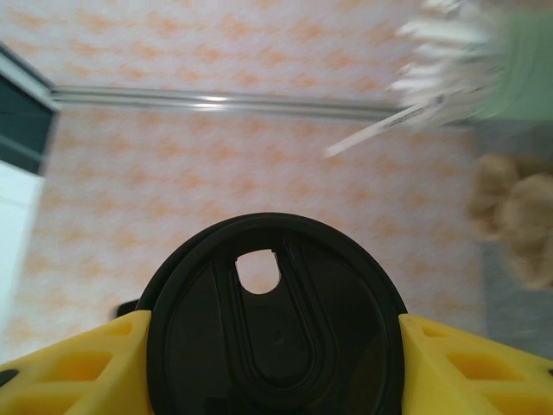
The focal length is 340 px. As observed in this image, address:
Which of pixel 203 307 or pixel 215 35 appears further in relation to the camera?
pixel 215 35

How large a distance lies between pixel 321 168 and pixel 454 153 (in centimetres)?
29.3

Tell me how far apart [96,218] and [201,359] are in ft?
2.492

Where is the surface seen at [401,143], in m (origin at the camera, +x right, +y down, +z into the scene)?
(0.269, -0.135, 0.748)

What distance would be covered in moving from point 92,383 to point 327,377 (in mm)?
56

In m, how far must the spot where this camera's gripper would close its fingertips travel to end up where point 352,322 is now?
0.021

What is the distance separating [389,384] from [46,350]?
81 millimetres

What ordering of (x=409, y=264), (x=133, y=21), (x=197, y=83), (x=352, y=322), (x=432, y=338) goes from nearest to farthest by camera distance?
(x=432, y=338)
(x=352, y=322)
(x=133, y=21)
(x=409, y=264)
(x=197, y=83)

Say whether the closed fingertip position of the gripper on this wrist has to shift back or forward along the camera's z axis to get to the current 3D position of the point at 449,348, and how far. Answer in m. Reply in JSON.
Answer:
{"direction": "back", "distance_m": 0.022}

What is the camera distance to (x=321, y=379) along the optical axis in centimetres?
8.9

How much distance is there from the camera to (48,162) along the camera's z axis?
0.778 meters

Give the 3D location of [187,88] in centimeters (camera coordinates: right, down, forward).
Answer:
(-20.9, -26.1, 75.7)

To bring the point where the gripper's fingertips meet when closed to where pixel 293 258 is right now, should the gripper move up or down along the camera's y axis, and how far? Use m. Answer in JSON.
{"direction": "up", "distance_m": 0.018}

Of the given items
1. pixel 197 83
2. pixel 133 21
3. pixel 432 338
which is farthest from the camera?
pixel 197 83

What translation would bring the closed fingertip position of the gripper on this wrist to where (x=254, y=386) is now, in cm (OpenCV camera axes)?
(-0.7, 1.2, -0.7)

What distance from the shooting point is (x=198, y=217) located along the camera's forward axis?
2.397ft

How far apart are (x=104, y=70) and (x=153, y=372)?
793 millimetres

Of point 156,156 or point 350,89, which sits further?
point 156,156

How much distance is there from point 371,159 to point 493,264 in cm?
31.2

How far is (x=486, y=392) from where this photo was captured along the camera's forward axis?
5.7cm

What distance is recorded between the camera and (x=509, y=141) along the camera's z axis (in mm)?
543

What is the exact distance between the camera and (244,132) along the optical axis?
77.1cm

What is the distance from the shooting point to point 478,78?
0.305m

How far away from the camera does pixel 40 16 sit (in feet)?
1.906

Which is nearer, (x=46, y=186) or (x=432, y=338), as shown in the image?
(x=432, y=338)

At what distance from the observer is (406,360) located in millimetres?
87

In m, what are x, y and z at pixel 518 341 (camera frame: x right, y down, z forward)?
(0.344, 0.196, 0.482)
